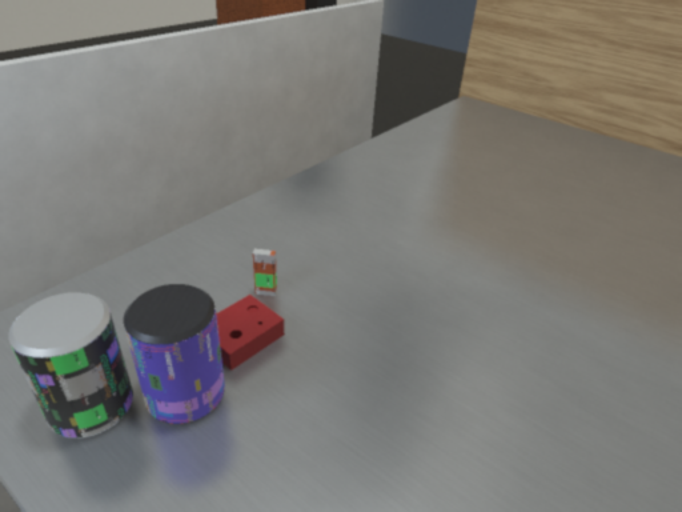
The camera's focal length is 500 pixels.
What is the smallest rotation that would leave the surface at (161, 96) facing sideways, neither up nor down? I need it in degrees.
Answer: 0 degrees
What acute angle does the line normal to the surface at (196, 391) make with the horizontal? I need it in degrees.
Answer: 0 degrees
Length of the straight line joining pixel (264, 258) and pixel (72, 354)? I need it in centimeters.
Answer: 24 cm
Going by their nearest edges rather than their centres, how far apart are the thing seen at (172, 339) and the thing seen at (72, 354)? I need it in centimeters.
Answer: 1 cm
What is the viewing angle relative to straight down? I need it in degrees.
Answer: 54 degrees
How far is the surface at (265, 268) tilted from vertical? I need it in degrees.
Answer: 0 degrees
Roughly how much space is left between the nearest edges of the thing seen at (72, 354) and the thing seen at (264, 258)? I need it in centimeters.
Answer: 17 cm
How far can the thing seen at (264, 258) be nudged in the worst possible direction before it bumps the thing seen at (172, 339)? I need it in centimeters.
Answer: 12 cm
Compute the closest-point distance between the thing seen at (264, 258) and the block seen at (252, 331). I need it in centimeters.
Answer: 3 cm
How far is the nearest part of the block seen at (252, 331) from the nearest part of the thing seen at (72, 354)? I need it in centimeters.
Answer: 8 cm
